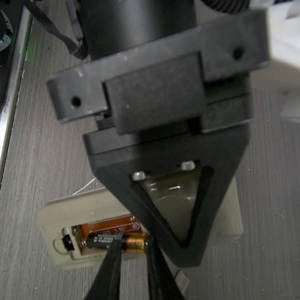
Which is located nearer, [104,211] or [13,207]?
[104,211]

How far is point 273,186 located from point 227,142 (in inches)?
15.00

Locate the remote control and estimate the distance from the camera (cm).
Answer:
(82, 207), 10.5 cm

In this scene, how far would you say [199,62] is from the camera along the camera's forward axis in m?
0.05

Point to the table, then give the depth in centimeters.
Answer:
(36, 160), 22.3 centimeters

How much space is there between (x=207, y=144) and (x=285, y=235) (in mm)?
414

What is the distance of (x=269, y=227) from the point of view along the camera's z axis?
1.137 feet

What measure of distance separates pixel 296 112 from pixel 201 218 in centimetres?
7.2

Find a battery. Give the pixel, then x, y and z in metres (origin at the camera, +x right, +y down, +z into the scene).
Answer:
(100, 240), at (-0.033, 0.055, 0.106)

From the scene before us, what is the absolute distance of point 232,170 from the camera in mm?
73

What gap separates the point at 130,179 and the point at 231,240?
7.6 cm

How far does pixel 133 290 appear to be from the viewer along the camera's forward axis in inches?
9.43

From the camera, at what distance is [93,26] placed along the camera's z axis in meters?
0.07

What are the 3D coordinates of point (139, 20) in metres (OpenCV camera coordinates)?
(-0.004, -0.045, 0.063)

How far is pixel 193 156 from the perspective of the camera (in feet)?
0.23

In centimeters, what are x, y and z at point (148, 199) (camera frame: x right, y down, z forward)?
(-0.1, 2.3, 8.4)

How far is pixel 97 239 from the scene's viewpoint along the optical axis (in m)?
0.11

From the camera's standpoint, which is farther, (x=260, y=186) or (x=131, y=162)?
(x=260, y=186)

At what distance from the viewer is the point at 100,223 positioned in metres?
0.11

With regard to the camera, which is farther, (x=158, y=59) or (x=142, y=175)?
(x=142, y=175)
